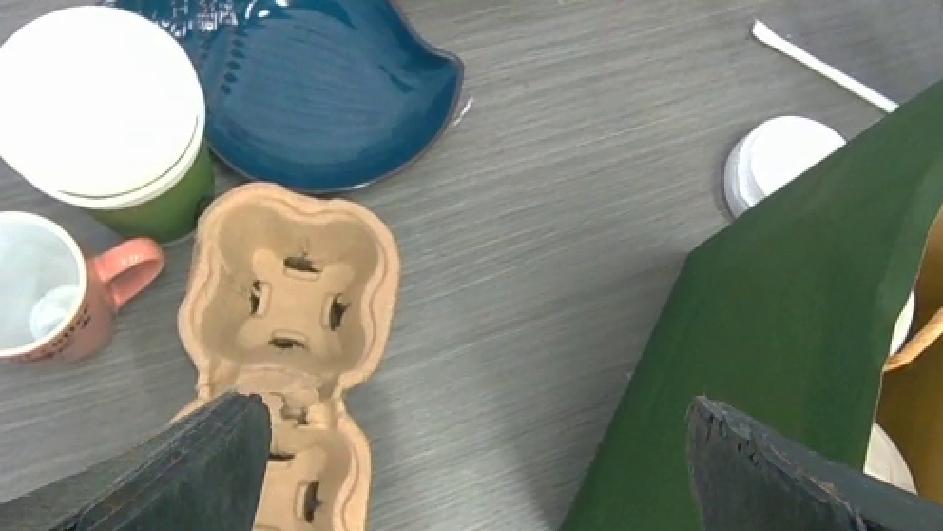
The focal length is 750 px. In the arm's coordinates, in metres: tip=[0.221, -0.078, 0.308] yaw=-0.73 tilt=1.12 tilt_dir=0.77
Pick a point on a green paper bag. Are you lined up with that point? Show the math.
Green paper bag: pixel (776, 324)
Going straight down, the gripper lands at: (399, 467)
Gap right in the image ≈ 0.135 m
Gap up in the image ≈ 0.048 m
Image right, in the arm's axes = (cos(yaw), sin(yaw)) = (cos(-0.73), sin(-0.73)) = (0.745, -0.667)
Image up, in the arm's axes = (-sin(yaw), cos(yaw)) = (0.667, 0.745)
Move = gap right × image right + gap up × image up = 0.135 × (0.745, -0.667) + 0.048 × (0.667, 0.745) = (0.133, -0.054) m
Target = tip + move = (0.221, -0.078) + (0.133, -0.054) = (0.354, -0.132) m
Length of the move = √(0.133² + (-0.054)²) = 0.144 m
Lined up (within 0.02 m)? 0.144 ≥ 0.02, so no
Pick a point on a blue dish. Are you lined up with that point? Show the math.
Blue dish: pixel (327, 94)
Going straight down, the gripper lands at: (399, 467)
Gap right in the image ≈ -0.052 m
Gap up in the image ≈ 0.230 m
Image right, in the arm's axes = (cos(yaw), sin(yaw)) = (cos(-0.73), sin(-0.73)) = (0.745, -0.667)
Image up, in the arm's axes = (-sin(yaw), cos(yaw)) = (0.667, 0.745)
Move = gap right × image right + gap up × image up = -0.052 × (0.745, -0.667) + 0.230 × (0.667, 0.745) = (0.115, 0.206) m
Target = tip + move = (0.221, -0.078) + (0.115, 0.206) = (0.336, 0.128) m
Length of the move = √(0.115² + 0.206²) = 0.236 m
Lined up (within 0.02 m)? 0.236 ≥ 0.02, so no
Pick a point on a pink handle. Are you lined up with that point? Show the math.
Pink handle: pixel (124, 267)
Going straight down, the gripper lands at: (399, 467)
Gap right in the image ≈ -0.141 m
Gap up in the image ≈ 0.092 m
Image right, in the arm's axes = (cos(yaw), sin(yaw)) = (cos(-0.73), sin(-0.73)) = (0.745, -0.667)
Image up, in the arm's axes = (-sin(yaw), cos(yaw)) = (0.667, 0.745)
Move = gap right × image right + gap up × image up = -0.141 × (0.745, -0.667) + 0.092 × (0.667, 0.745) = (-0.044, 0.163) m
Target = tip + move = (0.221, -0.078) + (-0.044, 0.163) = (0.177, 0.085) m
Length of the move = √((-0.044)² + 0.163²) = 0.169 m
Lined up (within 0.02 m)? 0.169 ≥ 0.02, so no
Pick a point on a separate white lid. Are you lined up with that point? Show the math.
Separate white lid: pixel (92, 96)
Going straight down, the gripper lands at: (399, 467)
Gap right in the image ≈ -0.147 m
Gap up in the image ≈ 0.155 m
Image right, in the arm's axes = (cos(yaw), sin(yaw)) = (cos(-0.73), sin(-0.73)) = (0.745, -0.667)
Image up, in the arm's axes = (-sin(yaw), cos(yaw)) = (0.667, 0.745)
Move = gap right × image right + gap up × image up = -0.147 × (0.745, -0.667) + 0.155 × (0.667, 0.745) = (-0.006, 0.214) m
Target = tip + move = (0.221, -0.078) + (-0.006, 0.214) = (0.215, 0.136) m
Length of the move = √((-0.006)² + 0.214²) = 0.214 m
Lined up (within 0.02 m)? 0.214 ≥ 0.02, so no
